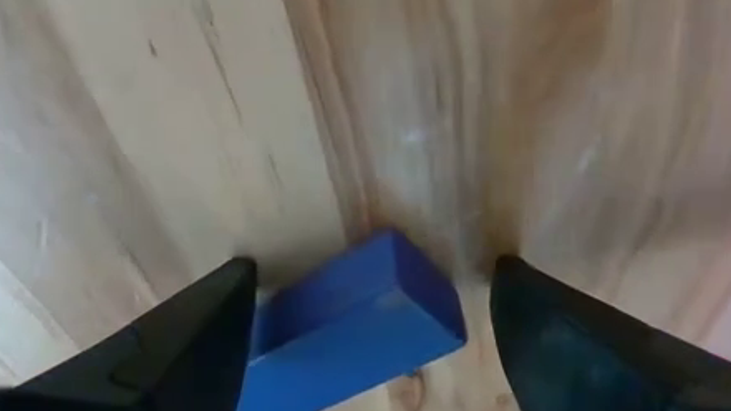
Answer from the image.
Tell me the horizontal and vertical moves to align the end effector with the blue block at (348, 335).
0.006 meters to the left and 0.001 meters down
